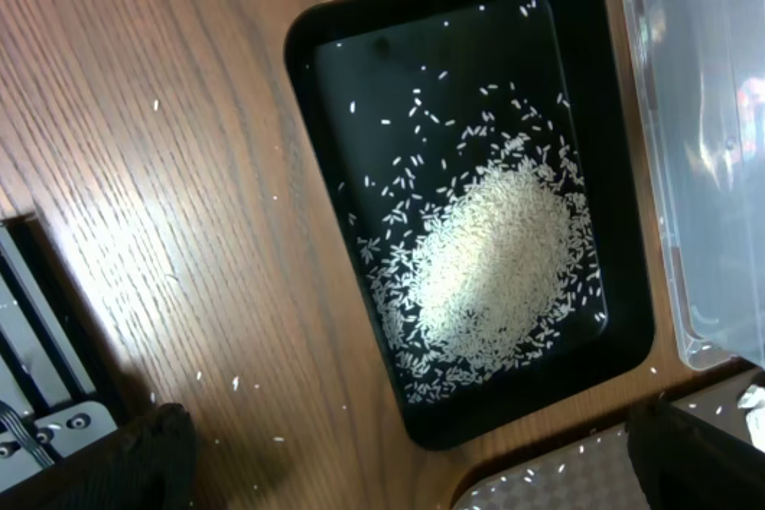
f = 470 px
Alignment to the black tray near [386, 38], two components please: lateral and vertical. 1.3 cm to the left, then 6.9 cm up.
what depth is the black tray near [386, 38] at 28.1 cm.
